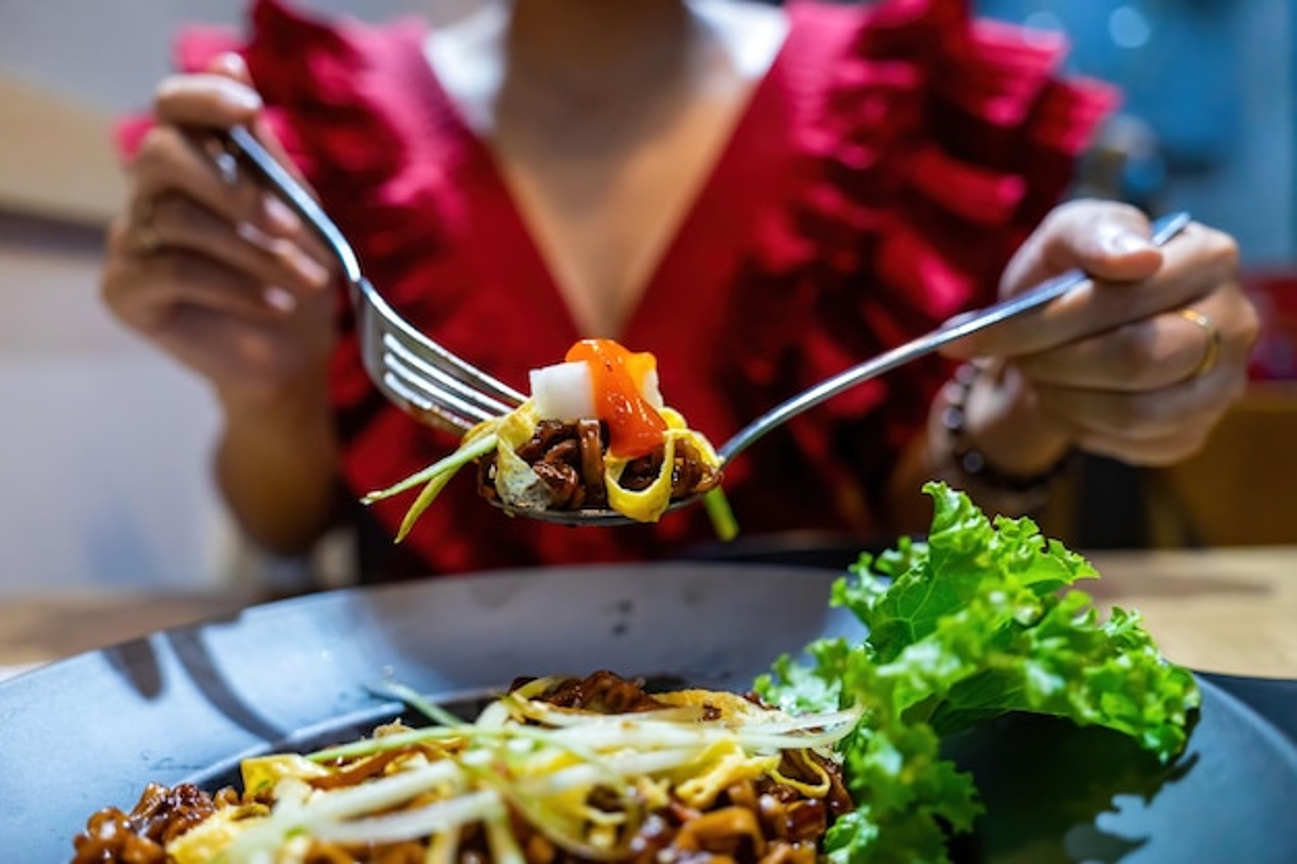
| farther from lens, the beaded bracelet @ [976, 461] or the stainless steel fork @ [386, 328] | the beaded bracelet |
